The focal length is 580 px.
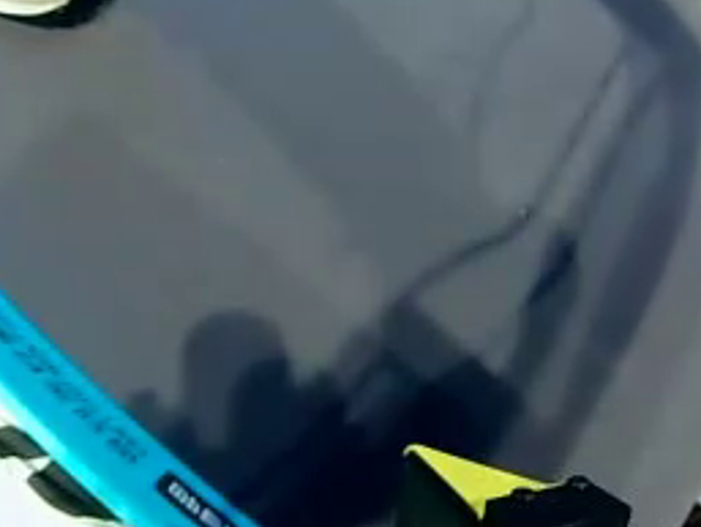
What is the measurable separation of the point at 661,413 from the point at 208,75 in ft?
1.462

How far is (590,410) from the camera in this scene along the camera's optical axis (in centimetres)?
40.1

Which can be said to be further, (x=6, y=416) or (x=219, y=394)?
(x=219, y=394)

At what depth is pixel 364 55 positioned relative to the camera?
427 mm

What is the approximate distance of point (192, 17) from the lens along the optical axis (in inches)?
16.27

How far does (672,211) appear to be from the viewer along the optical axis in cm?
44.6

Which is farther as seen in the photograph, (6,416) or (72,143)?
(72,143)

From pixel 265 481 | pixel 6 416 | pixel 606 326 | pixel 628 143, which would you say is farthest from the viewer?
pixel 628 143

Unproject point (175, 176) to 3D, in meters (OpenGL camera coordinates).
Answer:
(-0.121, 0.061, -0.386)

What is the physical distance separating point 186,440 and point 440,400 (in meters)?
0.171

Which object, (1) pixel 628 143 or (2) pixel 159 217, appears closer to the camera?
(2) pixel 159 217

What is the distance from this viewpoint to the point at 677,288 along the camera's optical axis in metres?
0.433

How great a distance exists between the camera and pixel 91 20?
40.1 centimetres

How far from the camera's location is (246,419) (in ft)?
1.188

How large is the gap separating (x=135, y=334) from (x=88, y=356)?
3.6cm

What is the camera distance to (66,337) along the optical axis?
0.353 metres

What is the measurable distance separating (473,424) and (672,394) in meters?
0.186

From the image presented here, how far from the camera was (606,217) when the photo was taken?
0.433 meters

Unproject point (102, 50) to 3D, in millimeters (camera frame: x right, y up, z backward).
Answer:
(-187, 168, -397)

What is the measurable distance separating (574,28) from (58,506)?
53.1cm

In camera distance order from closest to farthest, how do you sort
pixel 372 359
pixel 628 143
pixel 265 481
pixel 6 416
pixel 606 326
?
pixel 6 416
pixel 265 481
pixel 372 359
pixel 606 326
pixel 628 143

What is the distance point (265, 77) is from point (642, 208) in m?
0.325

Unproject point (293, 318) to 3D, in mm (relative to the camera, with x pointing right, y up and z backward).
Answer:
(-37, -36, -380)
